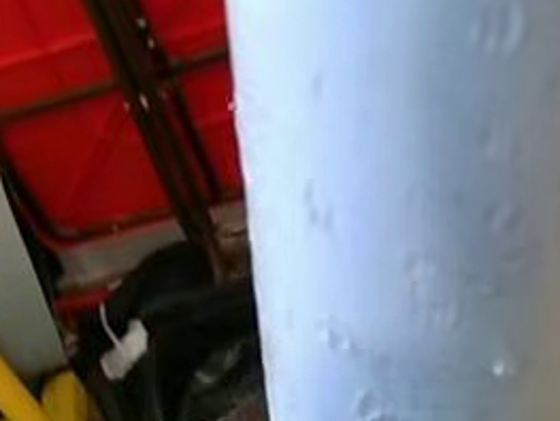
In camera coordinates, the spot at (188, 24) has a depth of 101.1cm.
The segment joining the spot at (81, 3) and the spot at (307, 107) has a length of 98.4cm.
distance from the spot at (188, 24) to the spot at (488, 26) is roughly 98.6cm
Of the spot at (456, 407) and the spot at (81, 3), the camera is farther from the spot at (81, 3).
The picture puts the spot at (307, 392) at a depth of 6.5cm.
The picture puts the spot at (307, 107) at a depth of 6.1cm.
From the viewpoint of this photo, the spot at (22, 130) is 109.8cm away.
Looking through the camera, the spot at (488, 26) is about 5.5cm away.
